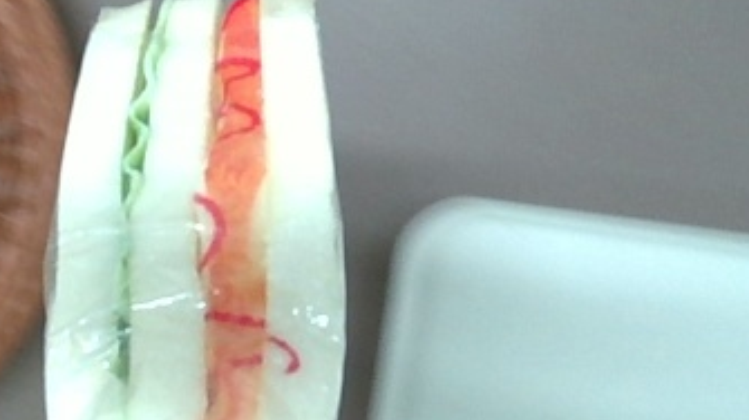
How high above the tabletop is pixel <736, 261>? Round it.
0 cm
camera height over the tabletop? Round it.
41 cm
